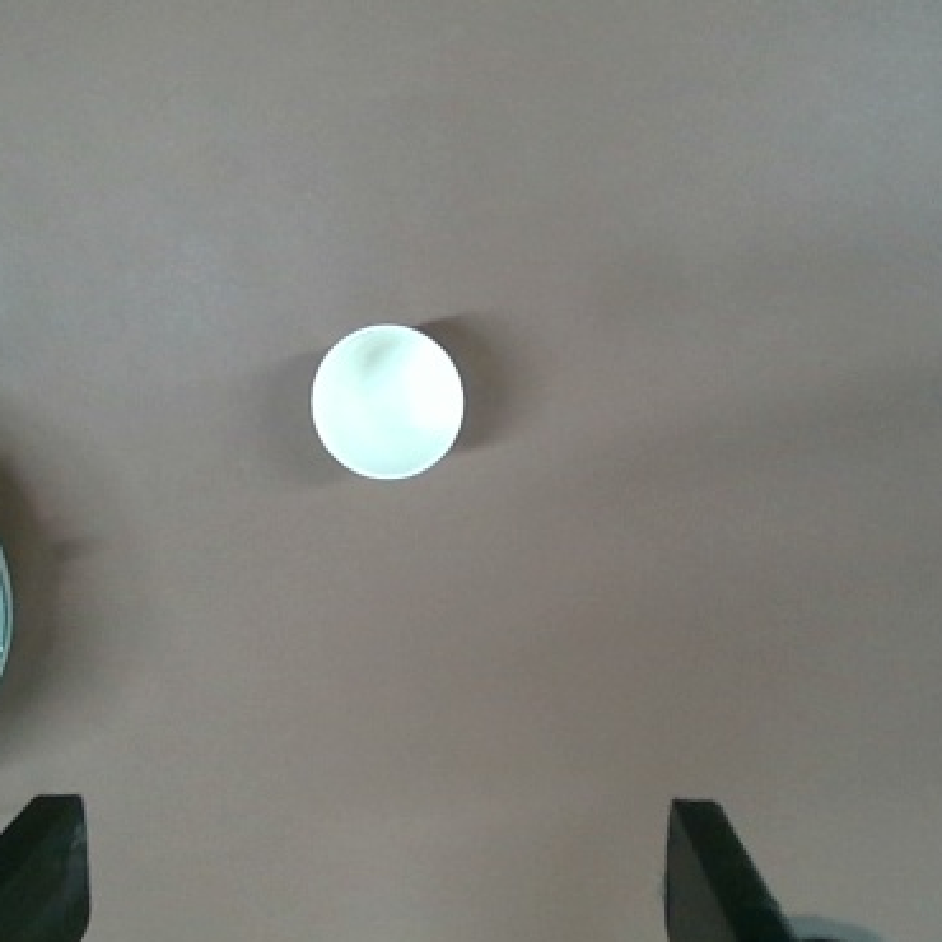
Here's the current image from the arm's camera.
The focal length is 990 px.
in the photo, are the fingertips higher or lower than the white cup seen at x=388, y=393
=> Lower
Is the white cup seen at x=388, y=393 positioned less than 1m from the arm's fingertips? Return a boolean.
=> True
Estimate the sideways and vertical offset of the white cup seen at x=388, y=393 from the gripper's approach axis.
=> Left by 0.018m, then up by 0.076m
